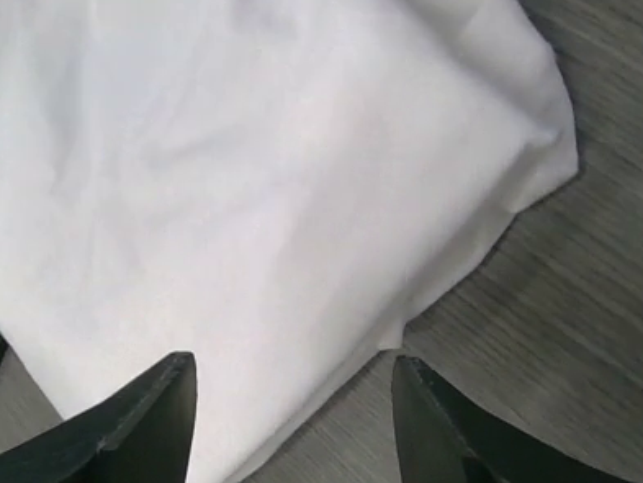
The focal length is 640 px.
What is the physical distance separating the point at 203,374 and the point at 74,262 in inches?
2.91

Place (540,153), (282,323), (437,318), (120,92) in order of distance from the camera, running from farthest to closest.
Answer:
(120,92), (437,318), (282,323), (540,153)

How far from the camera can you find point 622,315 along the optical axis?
0.634ft

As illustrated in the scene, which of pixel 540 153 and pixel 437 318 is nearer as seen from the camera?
pixel 540 153

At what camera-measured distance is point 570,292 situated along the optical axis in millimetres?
200

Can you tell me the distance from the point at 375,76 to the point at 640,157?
82 mm

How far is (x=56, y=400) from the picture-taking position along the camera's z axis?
0.254m

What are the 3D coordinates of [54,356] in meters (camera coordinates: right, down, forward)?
(-0.105, 0.045, 0.245)

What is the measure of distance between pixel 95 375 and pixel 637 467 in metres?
0.186

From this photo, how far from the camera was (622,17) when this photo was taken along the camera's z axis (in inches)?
7.71

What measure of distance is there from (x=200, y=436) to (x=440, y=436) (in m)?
0.133

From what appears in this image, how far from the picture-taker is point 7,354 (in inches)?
12.78

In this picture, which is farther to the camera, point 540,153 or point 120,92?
point 120,92

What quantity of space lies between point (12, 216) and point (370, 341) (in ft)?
0.518

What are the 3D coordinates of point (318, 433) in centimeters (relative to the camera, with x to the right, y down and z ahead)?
(-0.1, 7.3, 24.0)

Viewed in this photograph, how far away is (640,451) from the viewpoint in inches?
7.48

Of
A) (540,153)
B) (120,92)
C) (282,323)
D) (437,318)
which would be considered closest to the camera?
(540,153)

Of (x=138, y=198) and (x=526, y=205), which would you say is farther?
(x=138, y=198)

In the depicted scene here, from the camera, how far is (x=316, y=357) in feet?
0.631

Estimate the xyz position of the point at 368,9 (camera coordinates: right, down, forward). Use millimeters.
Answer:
(14, -68, 195)

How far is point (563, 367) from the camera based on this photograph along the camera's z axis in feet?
0.659

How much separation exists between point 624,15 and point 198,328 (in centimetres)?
16.3

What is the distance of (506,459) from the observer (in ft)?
0.273
